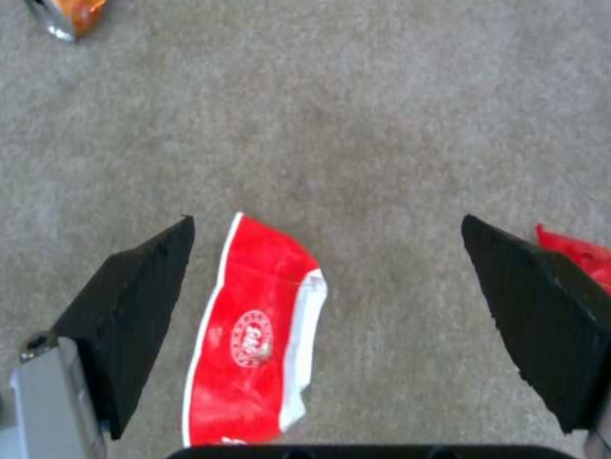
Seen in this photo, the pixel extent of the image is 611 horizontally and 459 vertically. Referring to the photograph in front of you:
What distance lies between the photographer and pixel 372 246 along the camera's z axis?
351 millimetres

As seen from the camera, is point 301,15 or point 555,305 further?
point 301,15

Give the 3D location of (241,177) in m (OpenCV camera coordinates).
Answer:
(-0.069, -0.042, 0.355)

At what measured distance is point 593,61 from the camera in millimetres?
459

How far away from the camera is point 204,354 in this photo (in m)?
0.28

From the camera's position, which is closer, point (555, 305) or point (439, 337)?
point (555, 305)

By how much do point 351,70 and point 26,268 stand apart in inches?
14.95

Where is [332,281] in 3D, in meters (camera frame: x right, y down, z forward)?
(0.028, 0.039, 0.336)

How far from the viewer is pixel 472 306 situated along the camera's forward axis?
1.133 ft

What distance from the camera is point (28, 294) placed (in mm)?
305

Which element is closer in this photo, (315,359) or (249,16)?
(315,359)

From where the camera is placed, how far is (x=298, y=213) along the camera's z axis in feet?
1.15

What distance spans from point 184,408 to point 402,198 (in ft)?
0.88

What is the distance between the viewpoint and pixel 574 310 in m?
0.08

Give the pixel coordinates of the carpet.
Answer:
(133,74)

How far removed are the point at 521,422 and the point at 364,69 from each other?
1.102 ft

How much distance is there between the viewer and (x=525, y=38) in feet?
1.50
